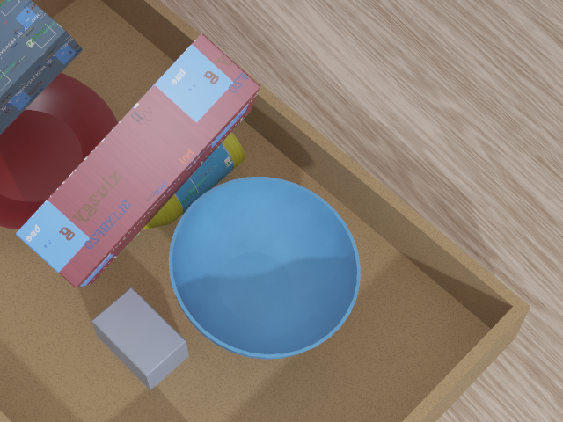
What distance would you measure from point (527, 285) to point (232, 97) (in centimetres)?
36.4

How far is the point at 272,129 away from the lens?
1.218 metres

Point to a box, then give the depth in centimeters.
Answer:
[141, 163], 99.8 centimeters

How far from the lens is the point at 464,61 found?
129.5cm

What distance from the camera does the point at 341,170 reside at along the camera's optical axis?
116.0 cm

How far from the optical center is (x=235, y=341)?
3.559 ft

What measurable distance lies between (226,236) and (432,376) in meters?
0.230

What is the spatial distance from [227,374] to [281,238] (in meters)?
0.136

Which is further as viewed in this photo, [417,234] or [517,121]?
[517,121]

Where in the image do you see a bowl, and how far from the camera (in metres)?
(264, 267), 1.135 metres

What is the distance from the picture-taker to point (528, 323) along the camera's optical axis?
115.8 centimetres

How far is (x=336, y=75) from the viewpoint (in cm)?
128.6

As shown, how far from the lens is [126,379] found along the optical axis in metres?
1.127

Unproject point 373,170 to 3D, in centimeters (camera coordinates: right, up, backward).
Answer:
(9.3, 4.0, -123.3)

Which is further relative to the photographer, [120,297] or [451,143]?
[451,143]

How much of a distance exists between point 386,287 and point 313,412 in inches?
5.63

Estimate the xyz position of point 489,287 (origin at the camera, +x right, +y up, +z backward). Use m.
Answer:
(0.186, -0.069, -1.094)

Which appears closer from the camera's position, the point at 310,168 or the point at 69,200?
the point at 69,200

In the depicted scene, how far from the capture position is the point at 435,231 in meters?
1.118
